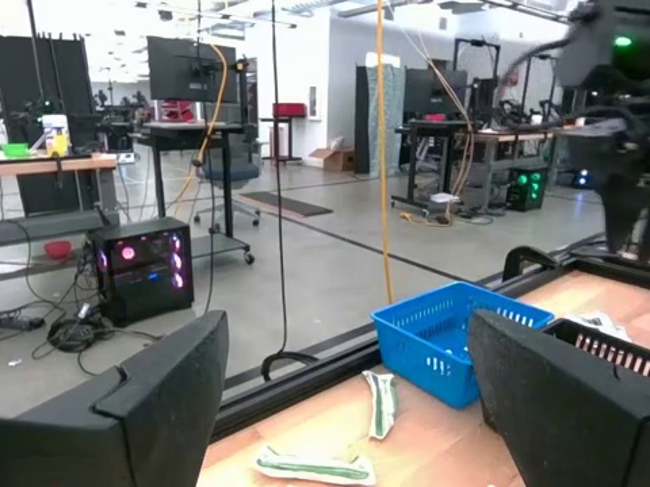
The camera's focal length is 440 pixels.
Q1. For my depth test, please say which of point (263,52) and point (46,305) is the farther object.
A1. point (263,52)

Q2. What depth would a depth sensor at the camera report for point (428,299)?
A2. about 0.47 m

Q3. Roughly how far is point (188,87) from point (286,337) in the actual scene?
A3. about 1.28 m

